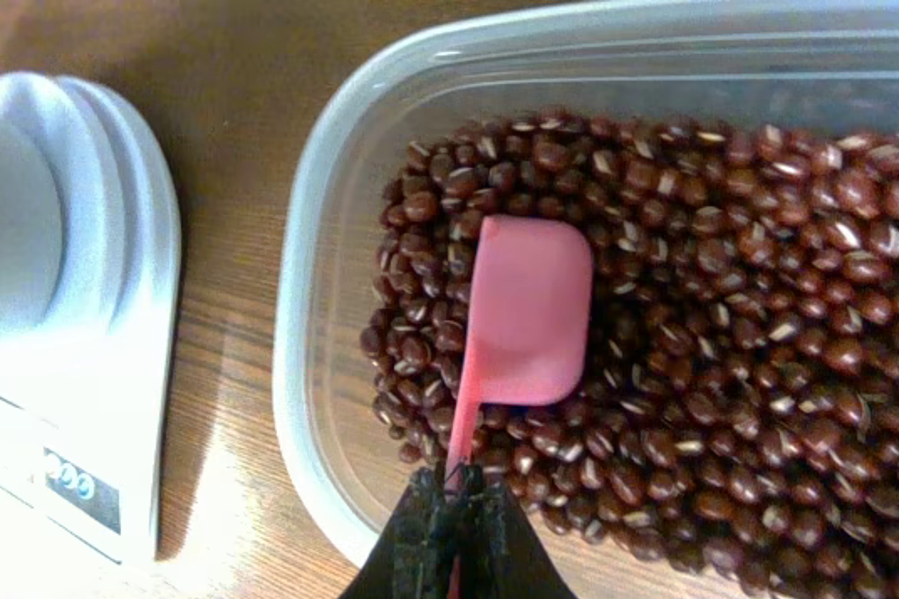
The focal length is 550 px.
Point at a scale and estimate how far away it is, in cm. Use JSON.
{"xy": [62, 388], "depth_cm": 25.4}
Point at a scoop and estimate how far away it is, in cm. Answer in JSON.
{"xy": [529, 316], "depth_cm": 11.1}
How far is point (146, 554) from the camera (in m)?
0.250
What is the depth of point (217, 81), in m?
0.240
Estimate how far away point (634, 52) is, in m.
0.094
